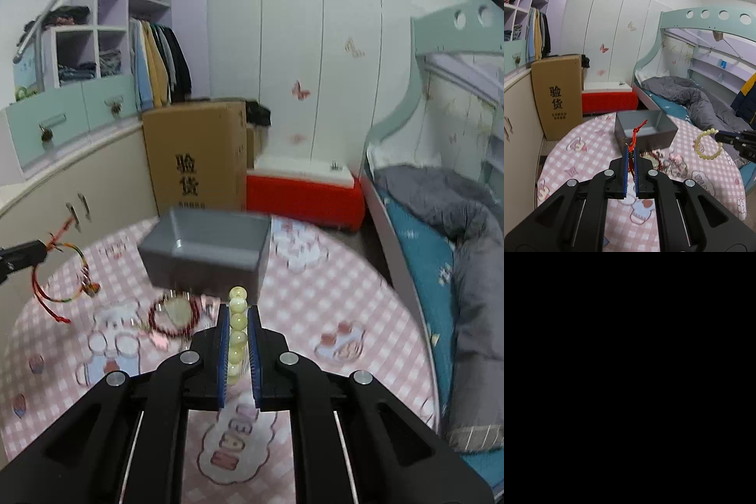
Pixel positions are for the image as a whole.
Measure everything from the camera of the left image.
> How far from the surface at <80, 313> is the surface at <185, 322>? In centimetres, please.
15.3 cm
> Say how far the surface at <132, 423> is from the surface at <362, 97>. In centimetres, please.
177.7 cm
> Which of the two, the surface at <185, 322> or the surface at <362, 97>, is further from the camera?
The surface at <362, 97>
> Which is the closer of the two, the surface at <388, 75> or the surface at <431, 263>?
The surface at <431, 263>
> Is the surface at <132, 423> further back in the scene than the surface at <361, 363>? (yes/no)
No
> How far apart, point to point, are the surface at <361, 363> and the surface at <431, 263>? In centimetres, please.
79.2 cm
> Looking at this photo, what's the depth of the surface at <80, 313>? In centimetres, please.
25.1 cm
